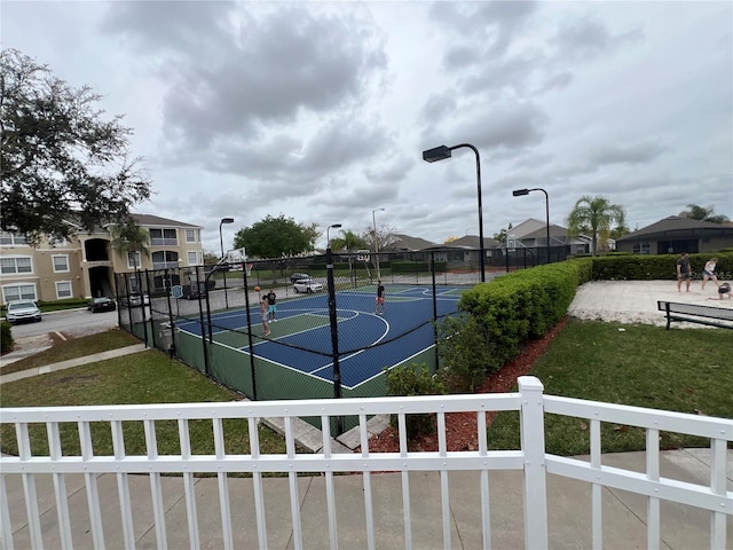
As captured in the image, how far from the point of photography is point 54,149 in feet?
39.0

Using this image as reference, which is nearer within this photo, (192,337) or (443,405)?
(443,405)

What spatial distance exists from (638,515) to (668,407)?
2.52m

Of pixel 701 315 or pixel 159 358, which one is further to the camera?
pixel 159 358

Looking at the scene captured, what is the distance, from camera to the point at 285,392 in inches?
283

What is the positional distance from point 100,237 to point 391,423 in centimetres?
4546

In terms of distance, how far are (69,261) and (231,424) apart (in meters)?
43.7

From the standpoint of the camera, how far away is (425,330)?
40.8 ft

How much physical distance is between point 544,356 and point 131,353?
1198cm

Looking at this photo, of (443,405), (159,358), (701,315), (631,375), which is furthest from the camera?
(159,358)

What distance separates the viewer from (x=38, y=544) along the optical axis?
1.97 metres

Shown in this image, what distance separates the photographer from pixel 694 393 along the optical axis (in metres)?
4.68

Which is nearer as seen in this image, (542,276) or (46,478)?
(46,478)

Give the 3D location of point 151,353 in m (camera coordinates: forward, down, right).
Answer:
(10.46, 2.49, -6.82)

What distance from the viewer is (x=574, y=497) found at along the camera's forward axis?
285 centimetres

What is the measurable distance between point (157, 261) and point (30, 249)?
1117 cm

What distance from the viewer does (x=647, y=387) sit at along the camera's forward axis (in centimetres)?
496

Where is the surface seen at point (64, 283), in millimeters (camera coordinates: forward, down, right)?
(35562, 928, -32605)

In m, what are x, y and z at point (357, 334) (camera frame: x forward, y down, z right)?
(11.53, 2.07, -0.30)

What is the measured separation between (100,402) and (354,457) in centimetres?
710

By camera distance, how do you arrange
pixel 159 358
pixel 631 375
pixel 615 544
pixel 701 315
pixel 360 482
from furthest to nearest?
pixel 159 358 > pixel 701 315 > pixel 631 375 > pixel 360 482 > pixel 615 544

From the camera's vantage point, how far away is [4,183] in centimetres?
1104

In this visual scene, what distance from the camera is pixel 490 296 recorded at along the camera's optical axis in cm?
544
